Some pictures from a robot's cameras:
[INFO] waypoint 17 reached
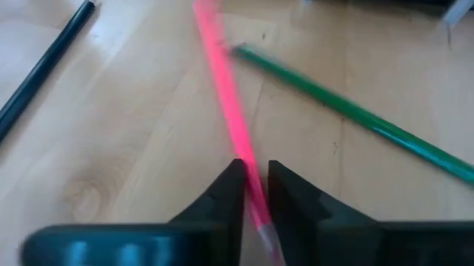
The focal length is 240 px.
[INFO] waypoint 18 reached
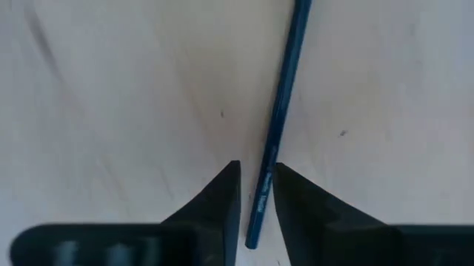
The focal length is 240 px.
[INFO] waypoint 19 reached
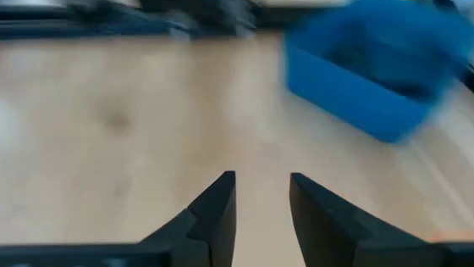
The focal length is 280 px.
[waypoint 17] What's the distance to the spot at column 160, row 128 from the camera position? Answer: 11.0 cm.
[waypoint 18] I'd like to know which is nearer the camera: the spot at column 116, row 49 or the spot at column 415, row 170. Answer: The spot at column 116, row 49.
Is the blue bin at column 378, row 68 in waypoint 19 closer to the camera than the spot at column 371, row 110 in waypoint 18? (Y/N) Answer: N.
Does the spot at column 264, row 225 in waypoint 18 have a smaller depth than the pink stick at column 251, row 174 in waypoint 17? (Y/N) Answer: N.
